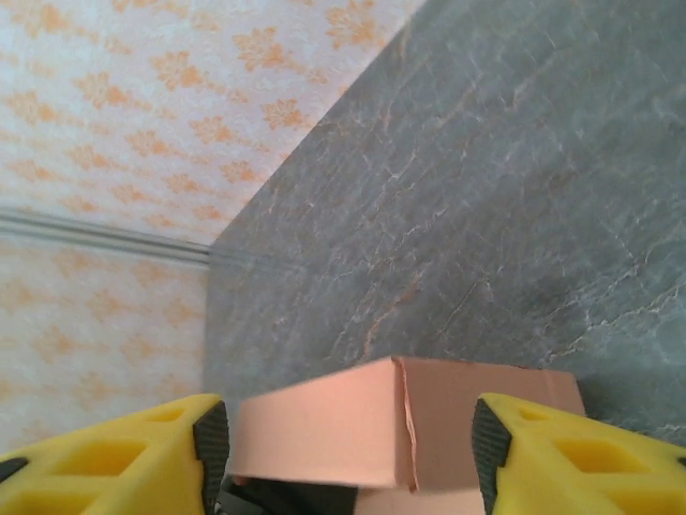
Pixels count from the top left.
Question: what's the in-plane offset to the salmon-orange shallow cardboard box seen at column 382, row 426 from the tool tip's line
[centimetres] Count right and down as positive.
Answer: (1.1, 3.5)

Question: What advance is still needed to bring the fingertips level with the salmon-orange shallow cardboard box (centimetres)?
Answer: 2.7

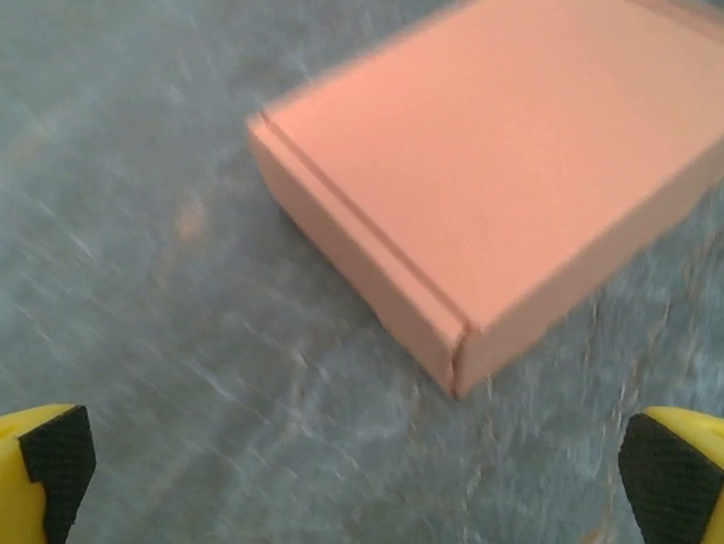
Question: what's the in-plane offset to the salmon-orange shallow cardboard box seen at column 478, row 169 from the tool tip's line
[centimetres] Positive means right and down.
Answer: (3.4, -1.8)

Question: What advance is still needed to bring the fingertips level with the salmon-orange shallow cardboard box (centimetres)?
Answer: 8.3

